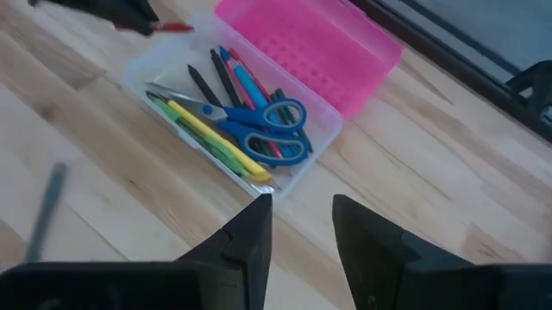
Which is nearer in depth, the spot at x=244, y=196 or the spot at x=388, y=279?
Answer: The spot at x=388, y=279.
What's the camera depth reading for the spot at x=78, y=172 (centimetres)?
Answer: 28.4 centimetres.
Can you tell how far the spot at x=536, y=35 is from the camera (centimetres)?
Answer: 174.2 centimetres.
What depth would a depth sensor at the camera report for the spot at x=124, y=177 (centimetres)?
Answer: 28.9 centimetres.
Distance of the spot at x=217, y=133 from the lens (centimetres)?
Answer: 30.8 centimetres.
